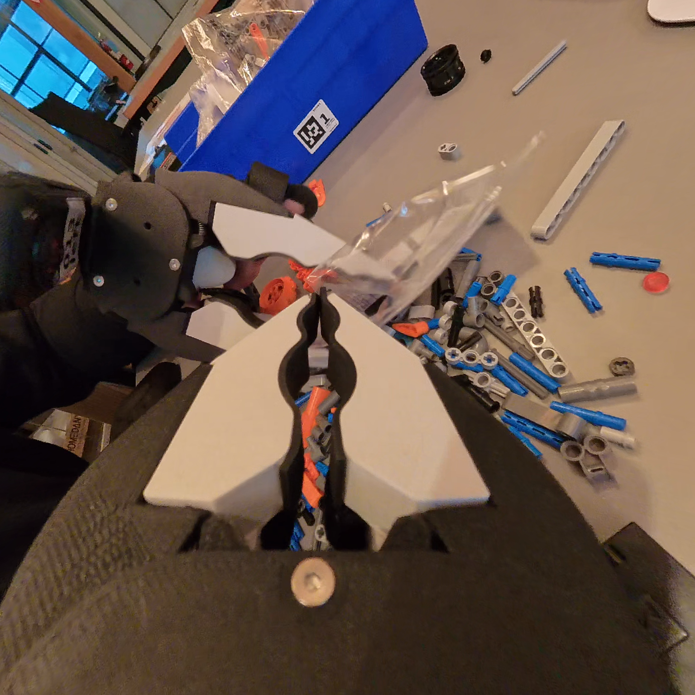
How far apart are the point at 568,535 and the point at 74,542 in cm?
7.9

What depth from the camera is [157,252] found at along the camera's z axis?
178 millimetres

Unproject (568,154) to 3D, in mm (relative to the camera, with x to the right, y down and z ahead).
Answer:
(121, -109, 210)

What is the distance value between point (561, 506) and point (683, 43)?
264mm

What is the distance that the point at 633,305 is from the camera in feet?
0.532

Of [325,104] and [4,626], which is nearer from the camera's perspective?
[4,626]

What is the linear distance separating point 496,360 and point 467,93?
232mm

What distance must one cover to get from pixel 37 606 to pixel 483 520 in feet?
0.221

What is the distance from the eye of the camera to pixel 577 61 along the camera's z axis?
0.768 ft

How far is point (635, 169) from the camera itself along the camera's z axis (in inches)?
7.27

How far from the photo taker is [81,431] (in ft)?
7.129

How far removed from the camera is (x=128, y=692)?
0.040 metres

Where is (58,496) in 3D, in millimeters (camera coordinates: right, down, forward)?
(-264, 134, 315)

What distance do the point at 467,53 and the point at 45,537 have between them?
1.324 feet

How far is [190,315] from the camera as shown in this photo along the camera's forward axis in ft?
0.632

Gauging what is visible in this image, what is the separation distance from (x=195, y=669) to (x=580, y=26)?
36.3 cm

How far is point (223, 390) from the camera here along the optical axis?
8.4 centimetres

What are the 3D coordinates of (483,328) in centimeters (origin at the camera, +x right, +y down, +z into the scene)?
(6.8, -1.1, 19.5)

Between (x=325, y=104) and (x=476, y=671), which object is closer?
(x=476, y=671)

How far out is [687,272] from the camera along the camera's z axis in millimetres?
156
